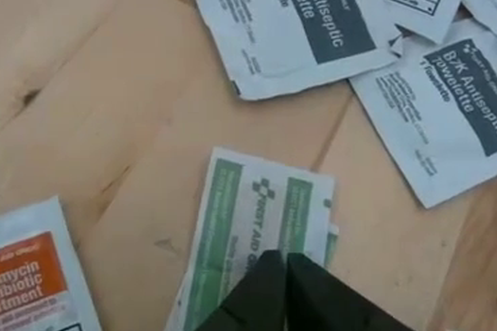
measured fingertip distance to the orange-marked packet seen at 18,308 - 6.5 cm.
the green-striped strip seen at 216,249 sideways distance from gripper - 1.7 cm to the left.
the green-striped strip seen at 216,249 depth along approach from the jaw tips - 0.5 cm.
